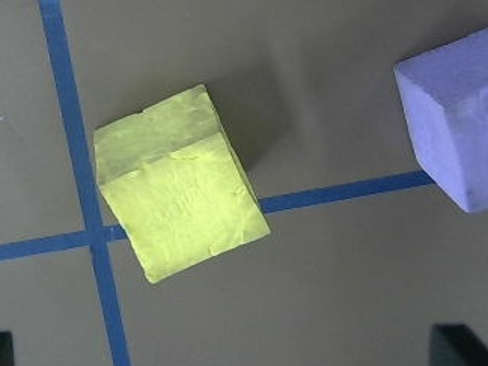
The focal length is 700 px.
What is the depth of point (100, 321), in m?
0.405
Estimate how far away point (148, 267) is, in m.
0.320
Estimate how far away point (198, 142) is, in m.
0.301
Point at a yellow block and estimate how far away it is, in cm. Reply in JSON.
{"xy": [181, 204], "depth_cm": 31.1}
